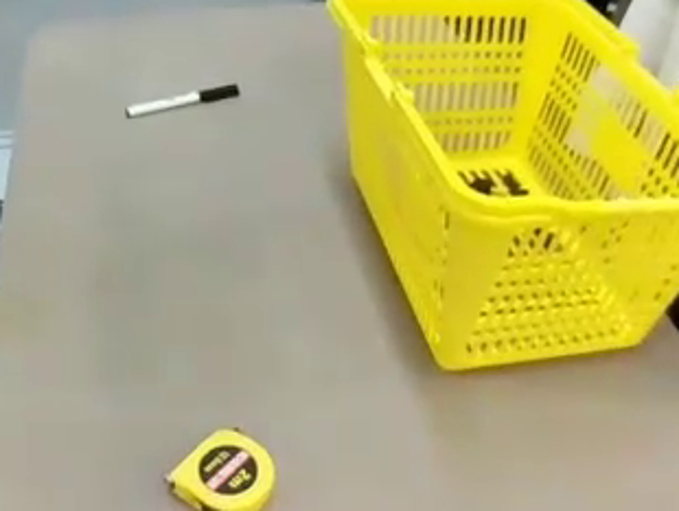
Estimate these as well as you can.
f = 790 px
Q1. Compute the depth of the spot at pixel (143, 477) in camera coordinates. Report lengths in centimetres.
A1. Around 52 cm

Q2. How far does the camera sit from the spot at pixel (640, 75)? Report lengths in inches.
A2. Around 25 in

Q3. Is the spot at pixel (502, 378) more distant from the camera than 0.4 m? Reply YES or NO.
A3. YES

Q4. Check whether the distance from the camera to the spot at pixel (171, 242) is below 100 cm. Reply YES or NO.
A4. YES

